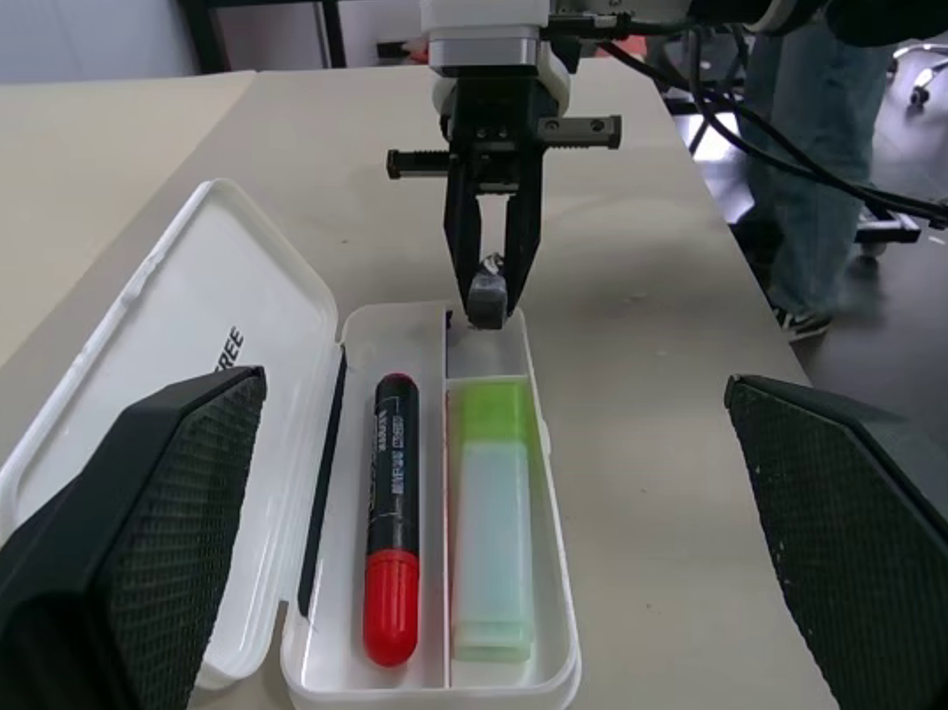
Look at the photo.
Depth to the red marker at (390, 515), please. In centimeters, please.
roughly 24.2 cm
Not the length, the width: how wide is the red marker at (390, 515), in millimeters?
roughly 17 mm
